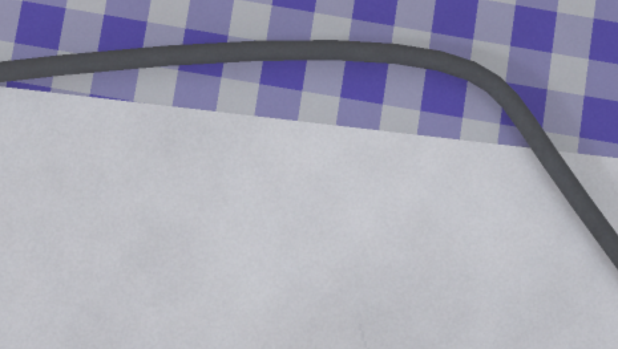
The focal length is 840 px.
the spot at (525, 194) z-depth: 0.20 metres
camera-to-spot at (17, 242) distance: 0.18 metres
the spot at (398, 56) camera range: 0.19 metres
Euclidean the spot at (289, 336)–the spot at (184, 341): 0.02 metres
